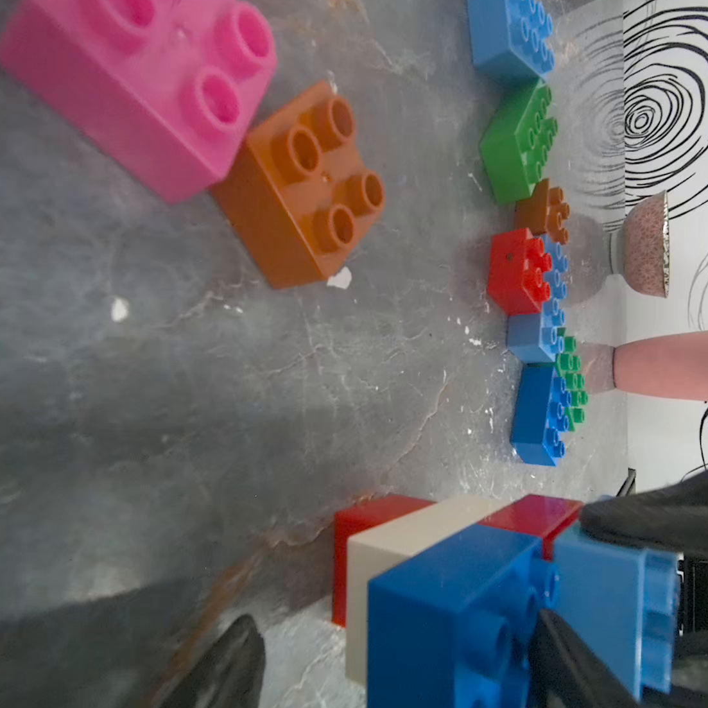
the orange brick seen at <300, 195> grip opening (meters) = 0.035
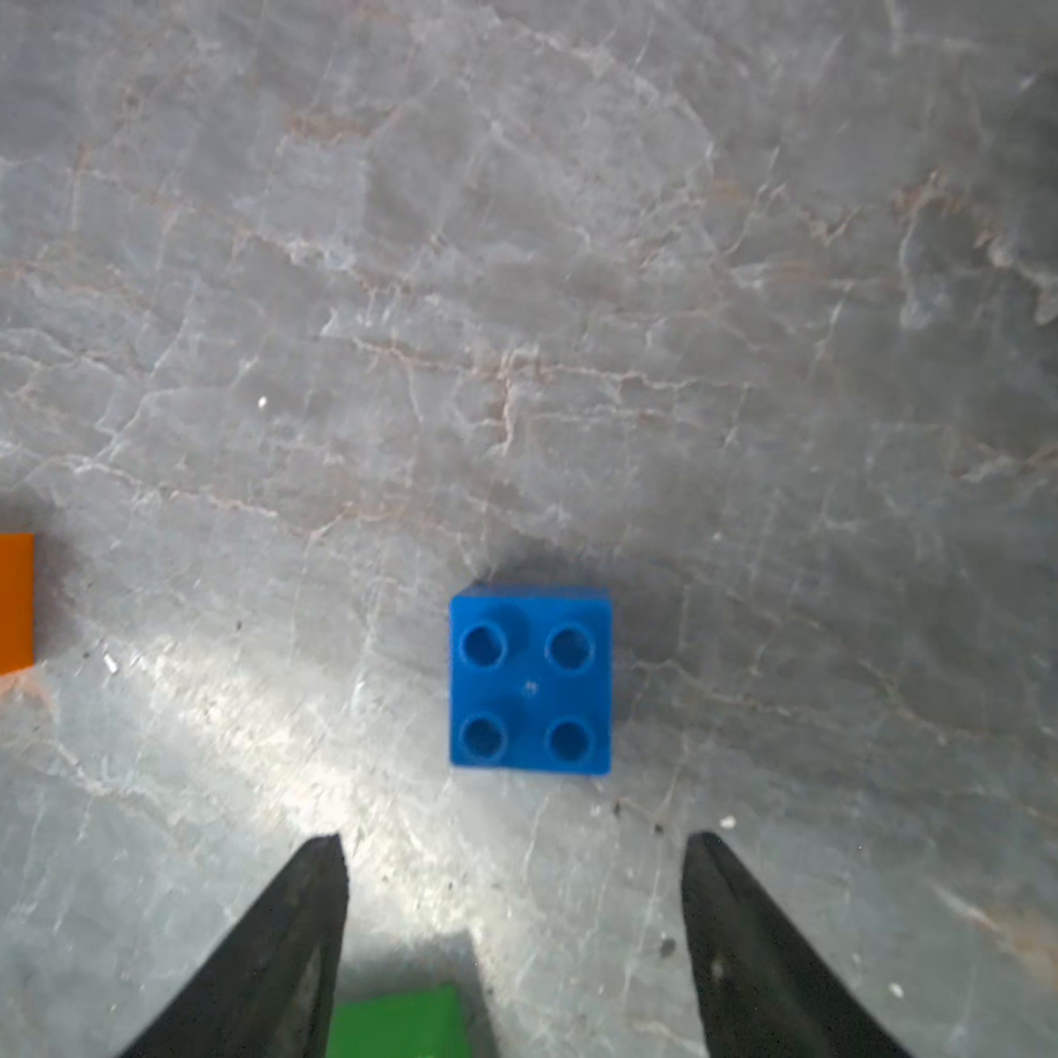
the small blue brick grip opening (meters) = 0.031
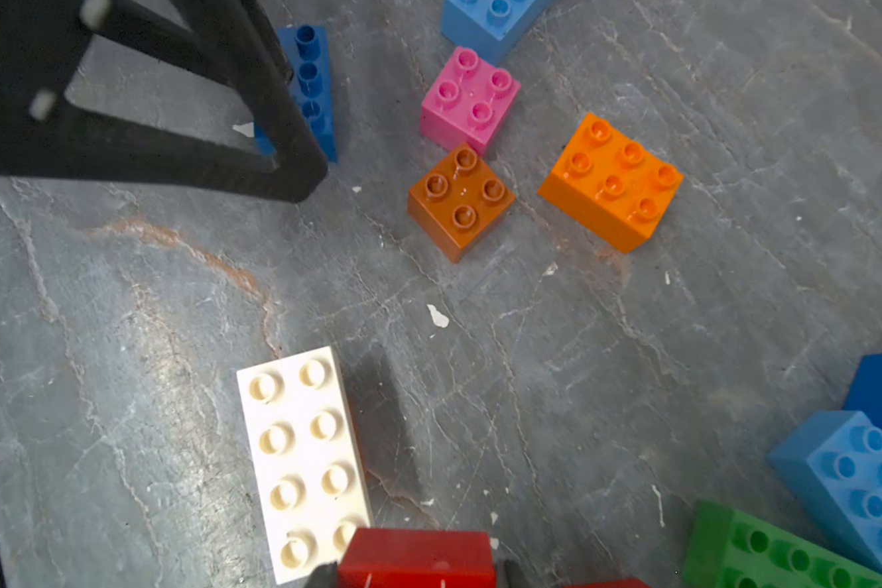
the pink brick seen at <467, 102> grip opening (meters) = 0.032
